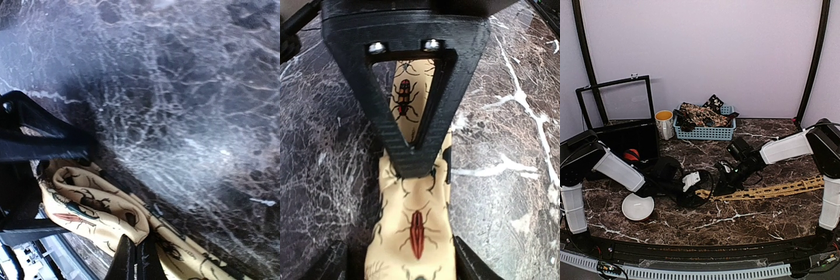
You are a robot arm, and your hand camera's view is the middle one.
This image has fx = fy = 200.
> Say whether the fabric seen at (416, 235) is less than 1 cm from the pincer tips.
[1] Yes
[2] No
[2] No
